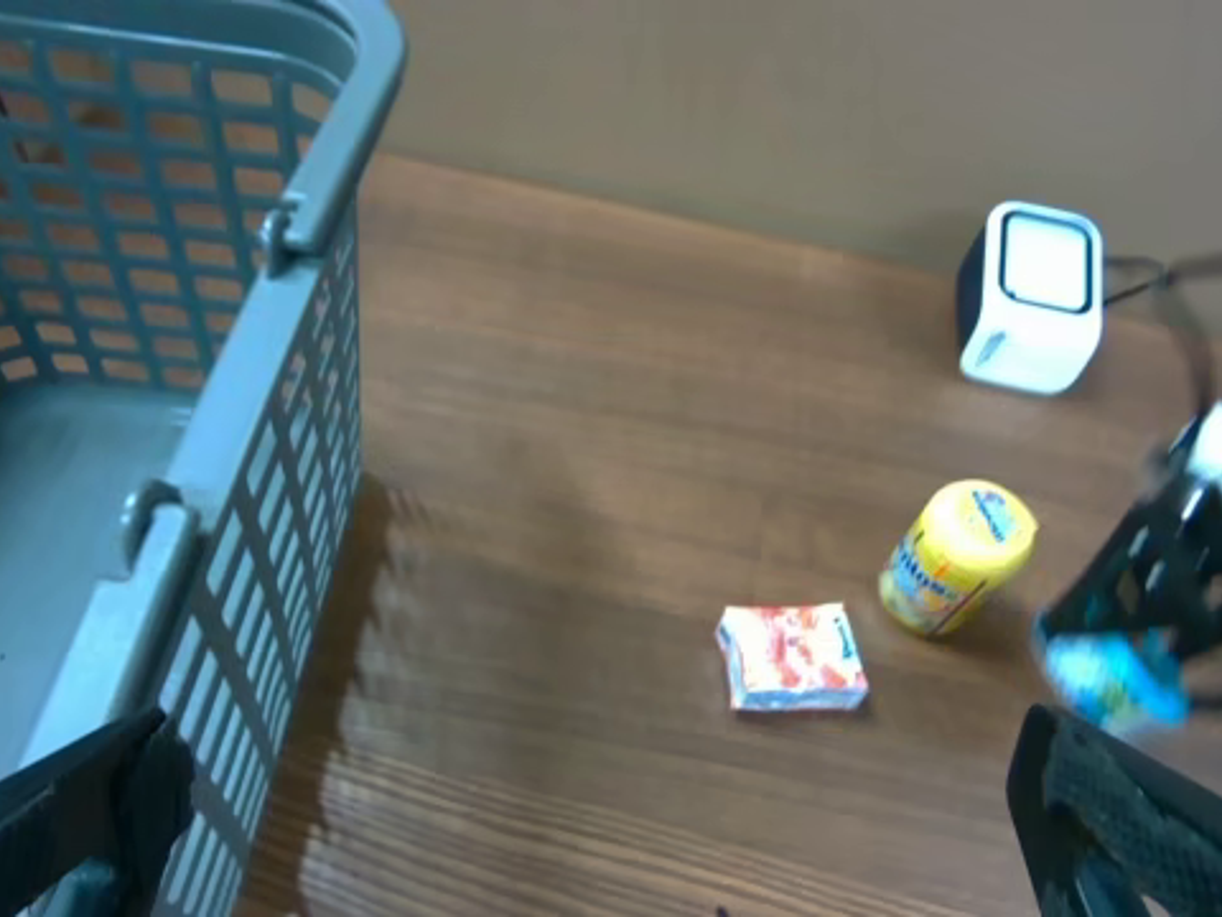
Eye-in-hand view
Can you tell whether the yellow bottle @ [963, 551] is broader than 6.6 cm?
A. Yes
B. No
B

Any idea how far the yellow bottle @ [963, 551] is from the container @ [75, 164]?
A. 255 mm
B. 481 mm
B

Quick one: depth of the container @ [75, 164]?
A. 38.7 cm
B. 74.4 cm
A

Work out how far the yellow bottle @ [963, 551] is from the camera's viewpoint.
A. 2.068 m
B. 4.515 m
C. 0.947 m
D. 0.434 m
D

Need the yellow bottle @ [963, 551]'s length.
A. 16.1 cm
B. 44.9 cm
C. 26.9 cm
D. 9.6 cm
D

